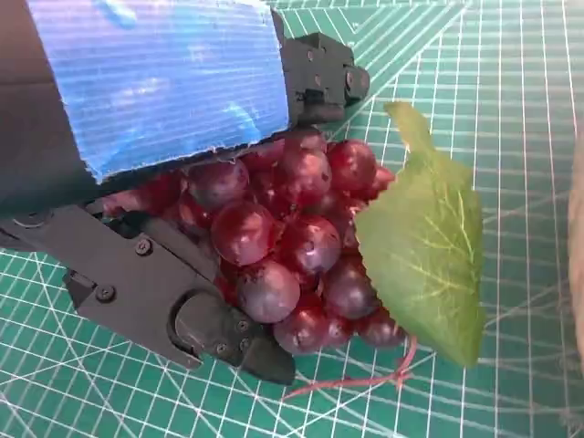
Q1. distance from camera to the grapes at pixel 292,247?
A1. 10.1cm

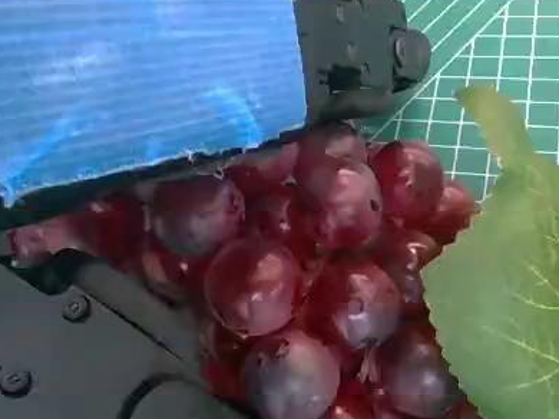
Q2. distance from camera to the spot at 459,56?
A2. 20.9cm

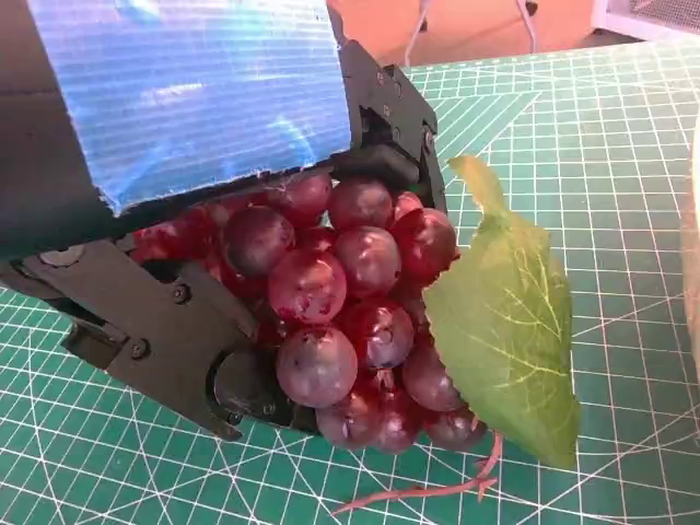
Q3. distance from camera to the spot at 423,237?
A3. 11.5cm

